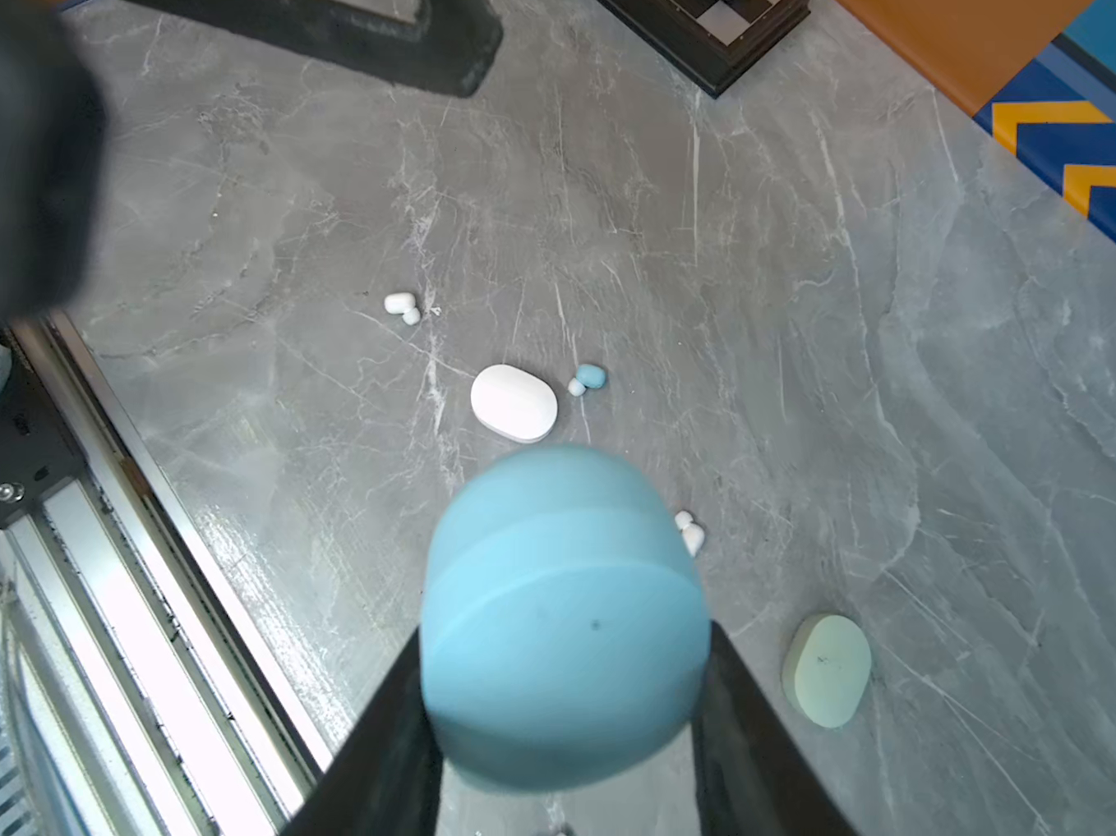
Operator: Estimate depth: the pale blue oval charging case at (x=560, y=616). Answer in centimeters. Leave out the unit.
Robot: 6.7
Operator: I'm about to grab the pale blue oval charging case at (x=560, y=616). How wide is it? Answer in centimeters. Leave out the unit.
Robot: 3.8
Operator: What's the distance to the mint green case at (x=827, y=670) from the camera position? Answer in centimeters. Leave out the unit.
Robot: 33.1
